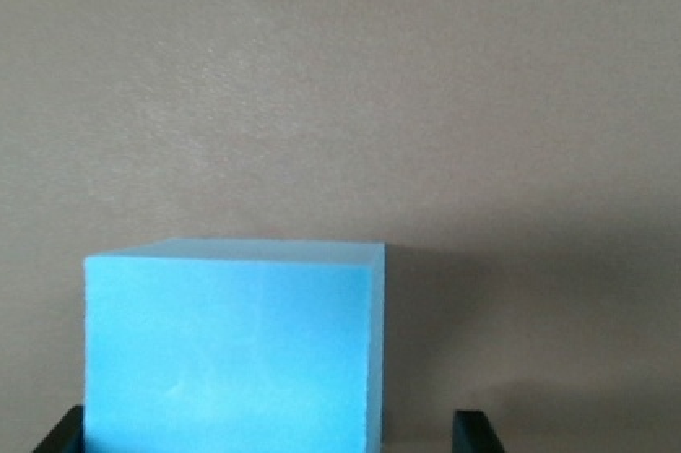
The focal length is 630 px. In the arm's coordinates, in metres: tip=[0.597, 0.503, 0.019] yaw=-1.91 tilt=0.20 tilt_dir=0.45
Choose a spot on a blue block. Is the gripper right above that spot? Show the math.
Blue block: pixel (236, 349)
Spot straight below the gripper: (284, 426)
Gap right in the image ≈ -0.002 m
Gap up in the image ≈ 0.028 m
Image right, in the arm's axes = (cos(yaw), sin(yaw)) = (cos(-1.91), sin(-1.91)) = (-0.333, -0.943)
Image up, in the arm's axes = (-sin(yaw), cos(yaw)) = (0.943, -0.333)
Move = gap right × image right + gap up × image up = -0.002 × (-0.333, -0.943) + 0.028 × (0.943, -0.333) = (0.027, -0.007) m
New position = tip + move = (0.597, 0.503) + (0.027, -0.007) = (0.624, 0.496) m
Length of the move = √(0.027² + (-0.007)²) = 0.028 m
Lined up (within 0.02 m)? 0.028 ≥ 0.02, so no
